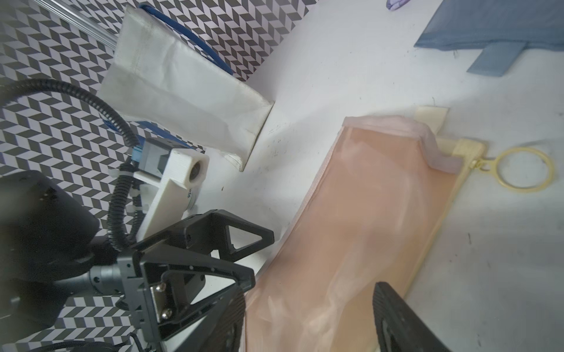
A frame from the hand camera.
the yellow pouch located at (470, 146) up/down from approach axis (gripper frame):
up by 5 cm
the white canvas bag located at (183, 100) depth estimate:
34 cm
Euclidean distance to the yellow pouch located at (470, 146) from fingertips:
13 cm
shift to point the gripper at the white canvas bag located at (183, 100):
left by 20 cm, then up by 6 cm
